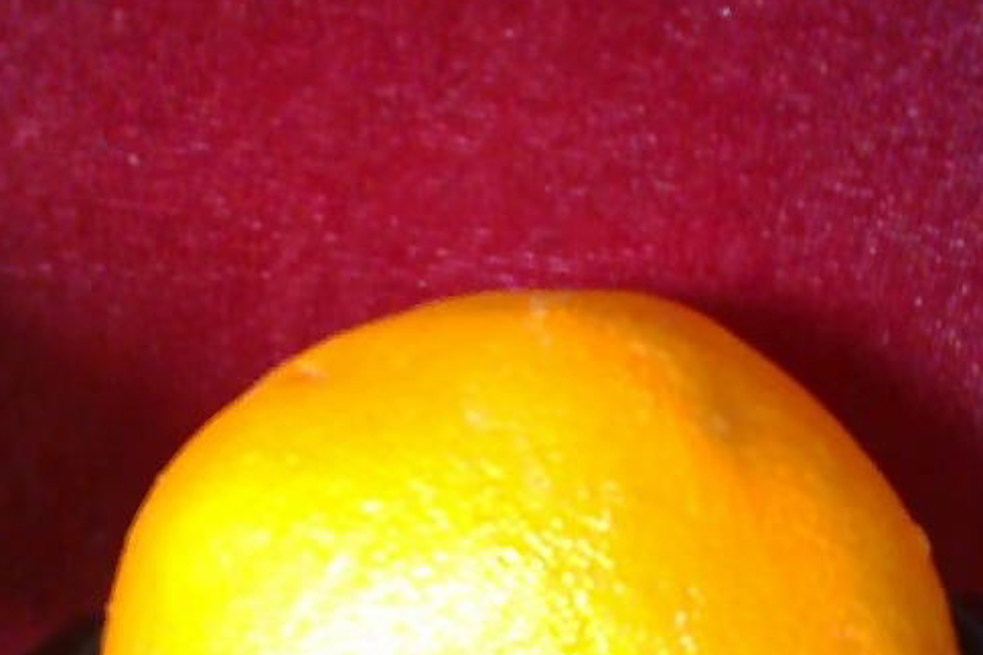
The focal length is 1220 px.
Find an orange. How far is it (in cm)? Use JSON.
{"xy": [532, 580], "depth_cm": 8.6}
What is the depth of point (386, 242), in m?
0.135
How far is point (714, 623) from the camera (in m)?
0.085
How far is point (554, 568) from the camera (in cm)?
8.6
